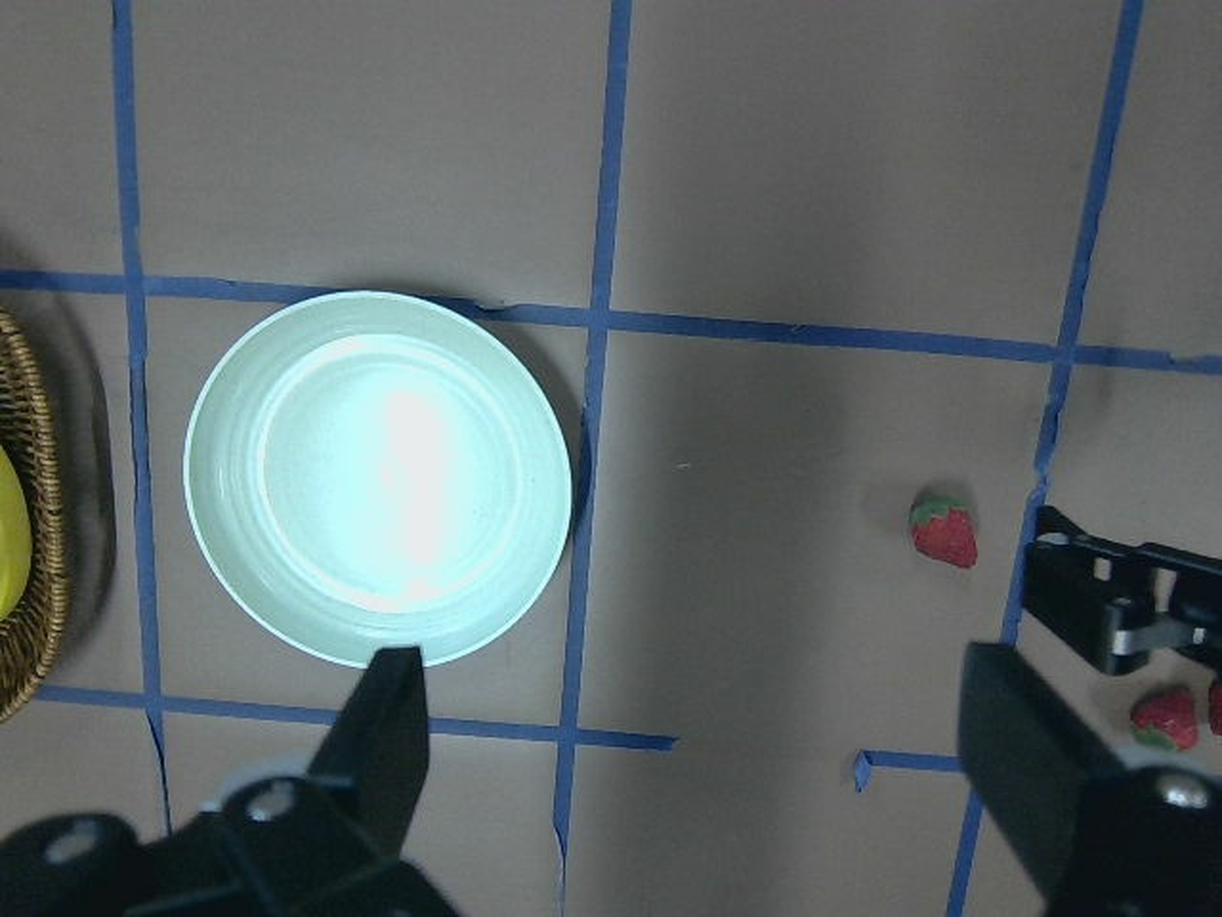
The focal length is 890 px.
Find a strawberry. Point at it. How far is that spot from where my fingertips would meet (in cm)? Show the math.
Where the fingertips would meet: pixel (690, 671), depth ≈ 15.9 cm
Strawberry: pixel (940, 520), depth ≈ 44.6 cm
Forward = object depth - fingertip depth = 44.6 - 15.9 = 28.7 cm
Right of the fingertips ≈ 14.5 cm
Down from the fingertips ≈ -0.6 cm
Total distance = sqrt(forward^2 + right^2 + down^2) = sqrt(28.7^2 + 14.5^2 + (-0.6)^2) = 32.2 cm
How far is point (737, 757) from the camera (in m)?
0.51
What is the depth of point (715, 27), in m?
0.42
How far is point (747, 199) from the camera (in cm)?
43.8
